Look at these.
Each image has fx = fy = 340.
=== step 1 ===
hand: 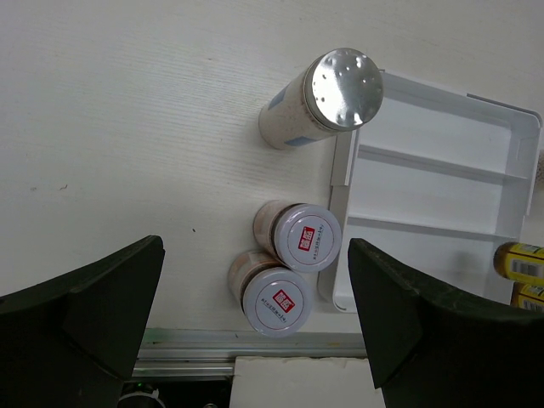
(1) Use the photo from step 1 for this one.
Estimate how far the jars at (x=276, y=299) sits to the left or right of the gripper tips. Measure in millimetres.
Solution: 15 millimeters right
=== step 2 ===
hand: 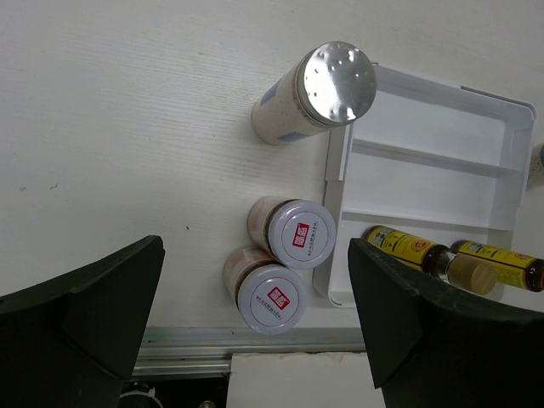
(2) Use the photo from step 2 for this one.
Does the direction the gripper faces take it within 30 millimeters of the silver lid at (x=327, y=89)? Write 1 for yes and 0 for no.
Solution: 0
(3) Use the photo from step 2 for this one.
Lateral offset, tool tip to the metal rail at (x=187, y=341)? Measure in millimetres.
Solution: 81 millimeters left
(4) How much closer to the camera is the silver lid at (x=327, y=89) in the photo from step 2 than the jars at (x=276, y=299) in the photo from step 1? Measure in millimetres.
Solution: 60 millimeters
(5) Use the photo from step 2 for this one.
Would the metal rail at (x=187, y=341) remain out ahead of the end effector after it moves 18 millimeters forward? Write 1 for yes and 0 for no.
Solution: 1
